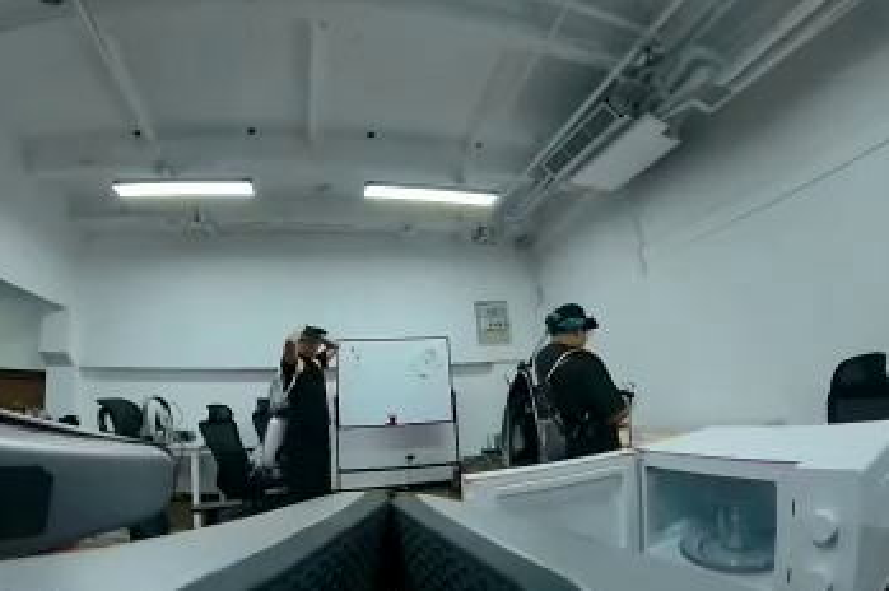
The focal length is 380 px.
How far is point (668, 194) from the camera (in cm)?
283.2
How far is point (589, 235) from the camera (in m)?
3.887
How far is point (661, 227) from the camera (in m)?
2.949
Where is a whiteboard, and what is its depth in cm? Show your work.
Location: (396, 380)
Opposite edges: (392, 340), (396, 424)
Apparent span = sqrt((396 - 392)**2 + (424 - 340)**2) = 84 px
Physical span ~ 86.7 cm
Depth = focal length * physical span / apparent span = 380 * 86.7 / 84 = 392.2 cm
